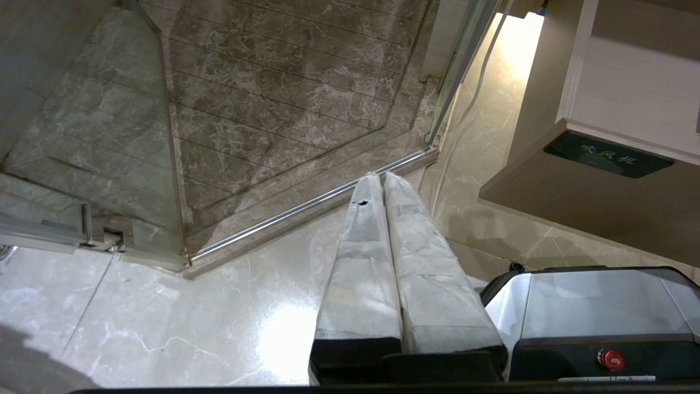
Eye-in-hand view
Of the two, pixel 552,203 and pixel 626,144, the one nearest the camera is pixel 626,144.
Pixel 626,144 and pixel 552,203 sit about 6.9 inches from each other.
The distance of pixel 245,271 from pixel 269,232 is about 3.4 inches.
